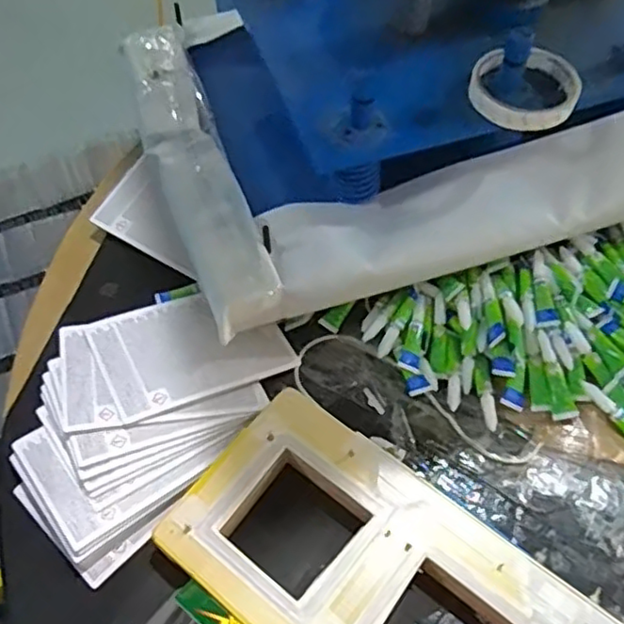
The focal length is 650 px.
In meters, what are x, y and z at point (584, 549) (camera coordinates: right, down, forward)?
(0.216, 0.189, 0.518)

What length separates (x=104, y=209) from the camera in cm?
68.8

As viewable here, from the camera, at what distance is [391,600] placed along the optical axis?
0.457 meters

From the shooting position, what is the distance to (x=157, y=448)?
52.8 centimetres

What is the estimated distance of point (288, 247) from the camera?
0.568 metres

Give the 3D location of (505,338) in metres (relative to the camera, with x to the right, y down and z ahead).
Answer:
(0.170, 0.024, 0.583)

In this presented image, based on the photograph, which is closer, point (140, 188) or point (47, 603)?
point (47, 603)

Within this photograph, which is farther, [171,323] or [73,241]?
[73,241]

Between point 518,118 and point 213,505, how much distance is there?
39.8cm

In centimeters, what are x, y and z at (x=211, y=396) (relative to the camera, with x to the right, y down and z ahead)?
(-8.8, 7.4, 56.0)

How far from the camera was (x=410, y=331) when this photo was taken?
60.3 cm

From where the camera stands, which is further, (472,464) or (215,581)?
(472,464)

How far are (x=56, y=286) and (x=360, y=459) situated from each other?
36.1 cm

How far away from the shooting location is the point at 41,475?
0.521m

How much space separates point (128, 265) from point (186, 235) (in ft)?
0.292

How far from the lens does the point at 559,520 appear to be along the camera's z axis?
530 millimetres

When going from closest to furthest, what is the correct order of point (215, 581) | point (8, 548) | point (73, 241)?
point (215, 581) → point (8, 548) → point (73, 241)

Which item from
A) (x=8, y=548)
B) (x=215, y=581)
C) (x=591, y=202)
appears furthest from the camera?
(x=591, y=202)

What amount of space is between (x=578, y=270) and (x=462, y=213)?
0.135 metres

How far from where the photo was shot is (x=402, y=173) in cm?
59.8

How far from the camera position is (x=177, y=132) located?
25.37 inches

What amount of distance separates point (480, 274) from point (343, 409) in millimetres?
184

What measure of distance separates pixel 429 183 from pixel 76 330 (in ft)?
1.133
